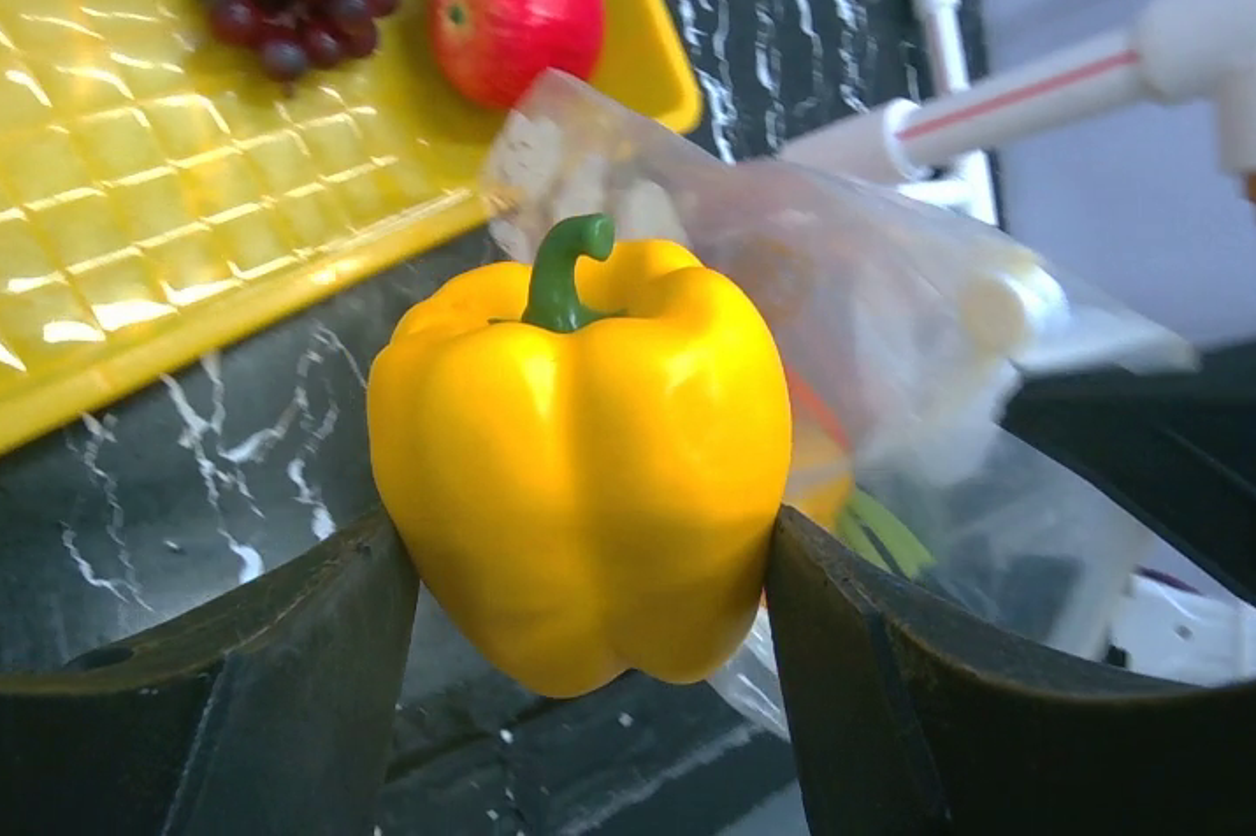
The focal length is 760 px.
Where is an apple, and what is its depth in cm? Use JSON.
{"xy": [505, 36], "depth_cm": 32.6}
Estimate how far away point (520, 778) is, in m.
0.39
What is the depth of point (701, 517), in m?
0.12
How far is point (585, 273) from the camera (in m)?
0.13
